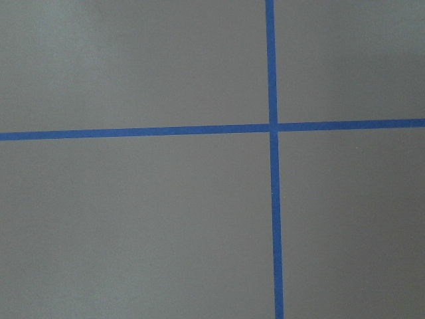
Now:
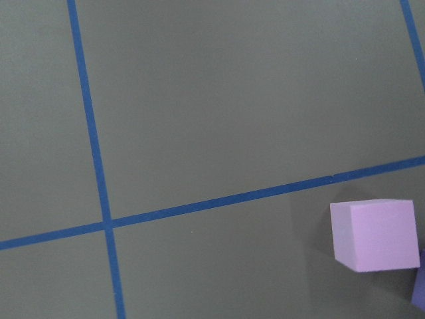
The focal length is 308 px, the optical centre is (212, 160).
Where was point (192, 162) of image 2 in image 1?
[364, 81]
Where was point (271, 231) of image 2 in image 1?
out of view
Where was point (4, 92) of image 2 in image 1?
out of view
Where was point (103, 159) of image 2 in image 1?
[275, 64]
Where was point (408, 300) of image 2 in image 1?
out of view
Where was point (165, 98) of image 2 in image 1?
[347, 14]
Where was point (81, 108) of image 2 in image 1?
[260, 11]
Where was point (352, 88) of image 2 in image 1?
out of view
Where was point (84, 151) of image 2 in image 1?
[257, 53]
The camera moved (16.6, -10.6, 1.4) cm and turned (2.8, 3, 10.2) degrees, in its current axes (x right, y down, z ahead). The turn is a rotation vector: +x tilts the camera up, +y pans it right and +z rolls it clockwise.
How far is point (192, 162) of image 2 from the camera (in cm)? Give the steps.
Match in image 1: (364, 81)
Lens distortion: small
Without the rotation = (364, 81) rotated by (-2.8, -3, -10.2) degrees = (328, 75)
Shift in x = 328 - 192 = 136 px
Pixels from centre = 328 - 212 = 116 px
Depth = (focal length · move right - pixels from centre · move ahead) / shift = (308 · 16.6 - 116 · 1.4) / 136 = (5112.8 - 162.4) / 136 = 4950.4 / 136 = 36.4 cm
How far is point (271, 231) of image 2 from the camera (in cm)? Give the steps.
Match in image 1: out of view, so can't triangulate
Depth by eye ≈ 35.7 cm
